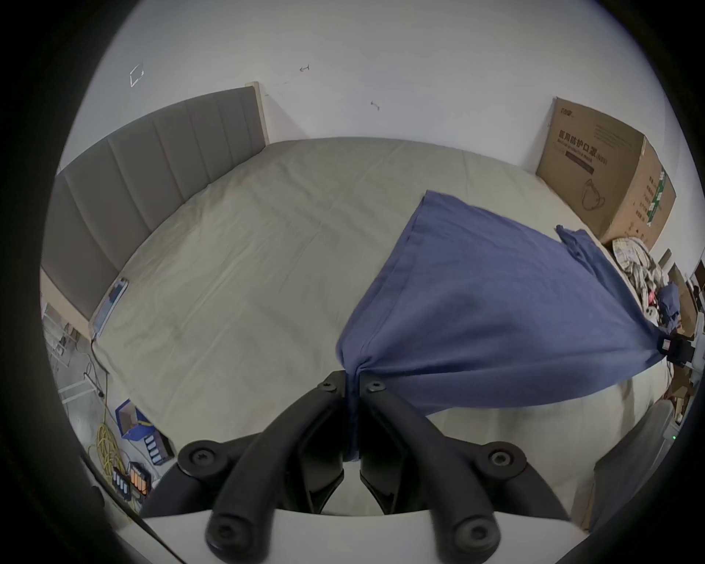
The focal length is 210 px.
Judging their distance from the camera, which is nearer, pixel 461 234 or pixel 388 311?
pixel 388 311

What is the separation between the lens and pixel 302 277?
0.917ft

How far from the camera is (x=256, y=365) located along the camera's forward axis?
20.1 cm

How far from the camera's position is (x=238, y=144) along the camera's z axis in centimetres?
69.6

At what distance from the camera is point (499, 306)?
0.23 metres

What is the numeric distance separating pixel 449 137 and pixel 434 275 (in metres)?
0.95

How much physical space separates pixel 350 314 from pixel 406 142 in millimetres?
896

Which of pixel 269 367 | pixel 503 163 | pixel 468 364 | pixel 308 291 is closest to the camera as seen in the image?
pixel 468 364

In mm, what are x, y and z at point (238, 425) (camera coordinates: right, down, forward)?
(-115, 144, 156)

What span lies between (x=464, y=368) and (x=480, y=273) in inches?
5.91

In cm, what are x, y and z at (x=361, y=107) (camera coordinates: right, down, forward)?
(4.0, -83.5, 76.1)

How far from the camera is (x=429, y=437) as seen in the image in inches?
2.06

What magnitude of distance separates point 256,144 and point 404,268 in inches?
40.31

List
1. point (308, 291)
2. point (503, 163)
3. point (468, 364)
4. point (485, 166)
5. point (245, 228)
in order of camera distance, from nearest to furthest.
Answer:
point (468, 364), point (308, 291), point (245, 228), point (485, 166), point (503, 163)

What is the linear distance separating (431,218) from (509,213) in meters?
0.25

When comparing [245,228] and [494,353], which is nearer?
[494,353]

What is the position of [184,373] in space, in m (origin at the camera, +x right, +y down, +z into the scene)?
(-0.209, 0.112, 0.186)

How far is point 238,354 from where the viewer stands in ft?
0.68

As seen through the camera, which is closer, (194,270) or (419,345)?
(419,345)

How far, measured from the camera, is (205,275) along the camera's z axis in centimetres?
29.3

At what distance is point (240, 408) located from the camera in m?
0.17

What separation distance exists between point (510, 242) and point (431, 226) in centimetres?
15.9

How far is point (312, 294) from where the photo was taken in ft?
0.86
